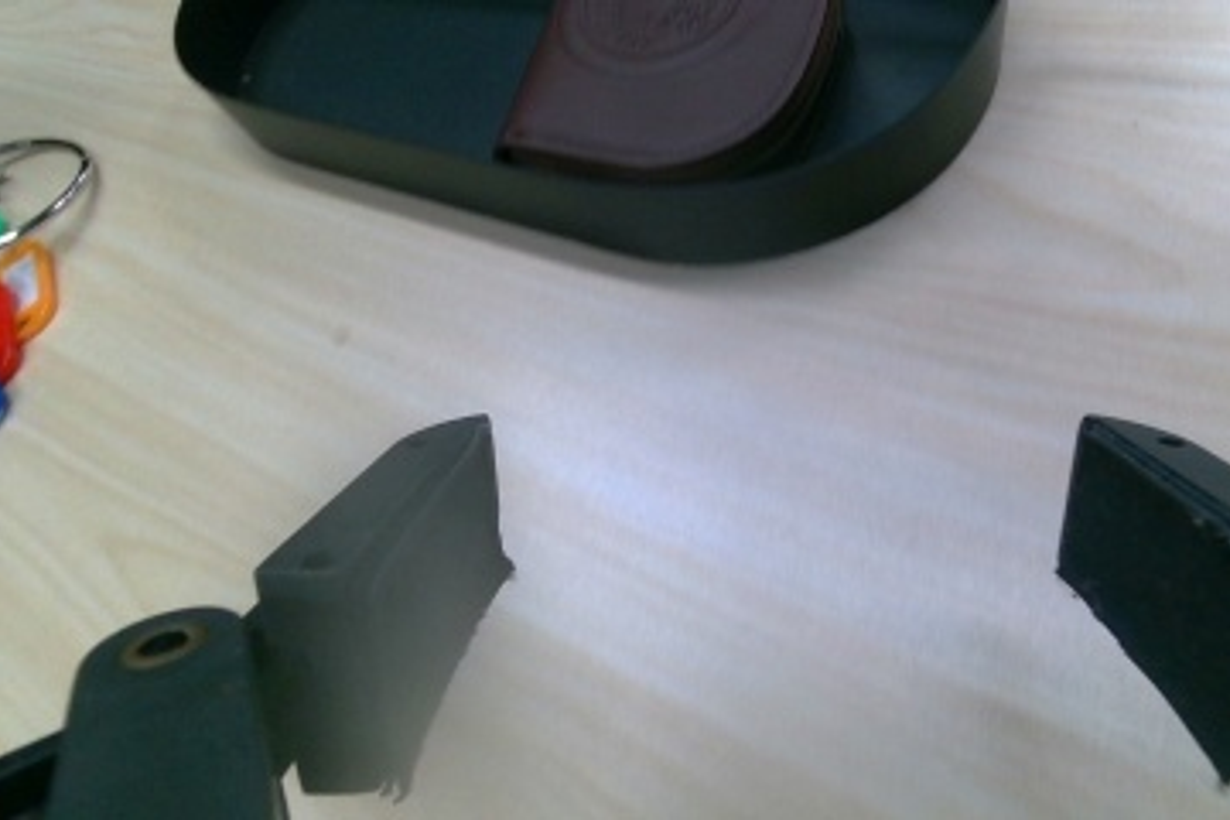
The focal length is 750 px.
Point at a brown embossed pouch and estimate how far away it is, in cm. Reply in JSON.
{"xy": [671, 87], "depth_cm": 19.0}
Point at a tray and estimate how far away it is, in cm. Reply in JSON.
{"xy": [363, 83], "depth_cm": 27.4}
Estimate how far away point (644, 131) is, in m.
0.187
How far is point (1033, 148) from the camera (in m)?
0.194
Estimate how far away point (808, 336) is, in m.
0.183
